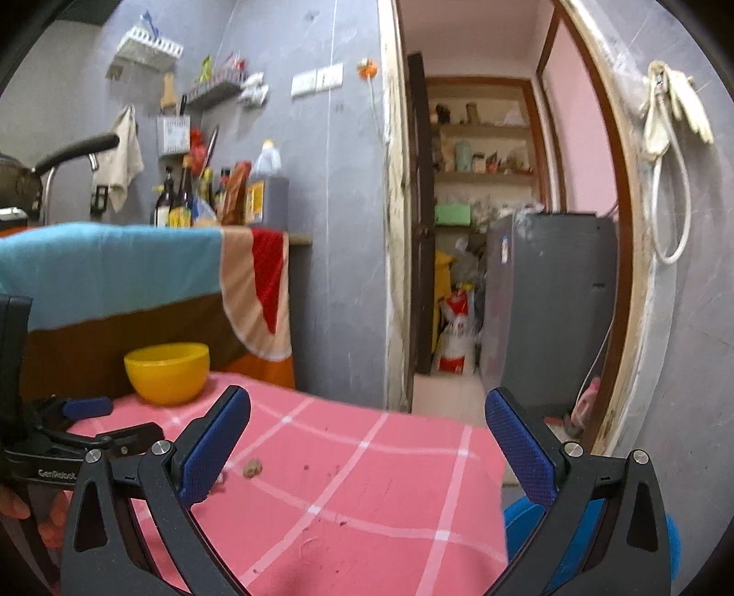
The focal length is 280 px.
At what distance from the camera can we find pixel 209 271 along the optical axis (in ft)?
1.415

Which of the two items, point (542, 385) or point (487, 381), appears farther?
point (487, 381)

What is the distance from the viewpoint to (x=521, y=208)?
1.675 meters

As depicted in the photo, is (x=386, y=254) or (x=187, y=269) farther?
(x=386, y=254)

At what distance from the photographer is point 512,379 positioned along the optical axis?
0.987 metres

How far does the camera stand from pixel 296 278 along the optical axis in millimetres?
777

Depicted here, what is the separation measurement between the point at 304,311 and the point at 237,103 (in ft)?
2.631

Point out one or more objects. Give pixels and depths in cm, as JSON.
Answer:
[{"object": "brown crumb", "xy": [253, 468], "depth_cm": 22.9}]

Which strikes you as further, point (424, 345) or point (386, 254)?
point (424, 345)

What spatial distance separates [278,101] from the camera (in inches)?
27.50

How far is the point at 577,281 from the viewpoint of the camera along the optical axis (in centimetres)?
84.9

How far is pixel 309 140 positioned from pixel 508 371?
3.509ft

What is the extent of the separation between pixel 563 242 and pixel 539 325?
1.085ft

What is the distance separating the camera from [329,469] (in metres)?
0.241

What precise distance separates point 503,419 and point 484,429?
0.236 metres

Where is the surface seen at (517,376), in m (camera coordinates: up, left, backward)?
(-0.281, -0.608, -0.978)

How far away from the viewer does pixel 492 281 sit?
1.238 meters

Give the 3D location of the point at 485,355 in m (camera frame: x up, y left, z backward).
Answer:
(-0.257, -0.626, -1.352)
